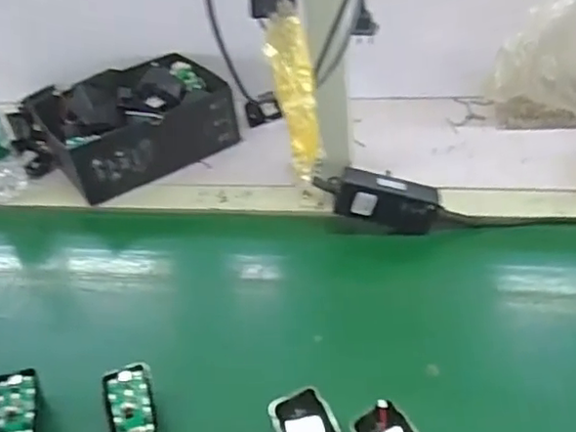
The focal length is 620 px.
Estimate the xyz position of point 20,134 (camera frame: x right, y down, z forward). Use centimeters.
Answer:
(-42.8, -13.0, 99.1)

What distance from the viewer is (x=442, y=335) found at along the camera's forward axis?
0.77 m

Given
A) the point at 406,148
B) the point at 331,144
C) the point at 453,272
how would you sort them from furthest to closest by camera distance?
the point at 406,148 → the point at 453,272 → the point at 331,144

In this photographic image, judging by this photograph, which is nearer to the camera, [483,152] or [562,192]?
[562,192]

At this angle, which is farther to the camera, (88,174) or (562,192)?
(88,174)

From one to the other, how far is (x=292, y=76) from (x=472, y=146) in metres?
0.61

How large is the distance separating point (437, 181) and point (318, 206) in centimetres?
15.1

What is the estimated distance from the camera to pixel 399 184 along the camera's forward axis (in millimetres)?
695

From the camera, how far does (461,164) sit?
2.575 feet

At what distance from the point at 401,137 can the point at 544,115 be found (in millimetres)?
197

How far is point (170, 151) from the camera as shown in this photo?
0.84m

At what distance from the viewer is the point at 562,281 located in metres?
0.64

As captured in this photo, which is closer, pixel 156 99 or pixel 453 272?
pixel 453 272

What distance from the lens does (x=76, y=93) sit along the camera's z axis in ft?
2.84

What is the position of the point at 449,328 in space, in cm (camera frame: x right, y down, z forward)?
(19.8, 13.8, 76.3)

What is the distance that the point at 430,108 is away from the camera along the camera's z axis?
3.059 feet

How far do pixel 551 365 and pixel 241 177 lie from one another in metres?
0.45

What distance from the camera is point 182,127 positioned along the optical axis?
0.84 meters

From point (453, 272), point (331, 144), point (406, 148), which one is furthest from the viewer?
point (406, 148)

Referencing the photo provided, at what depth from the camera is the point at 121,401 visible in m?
0.56

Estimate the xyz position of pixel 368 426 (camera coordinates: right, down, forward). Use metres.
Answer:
(0.066, 0.172, 0.510)

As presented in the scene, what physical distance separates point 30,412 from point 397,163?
0.52m

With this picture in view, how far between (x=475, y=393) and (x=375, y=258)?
20.0 cm
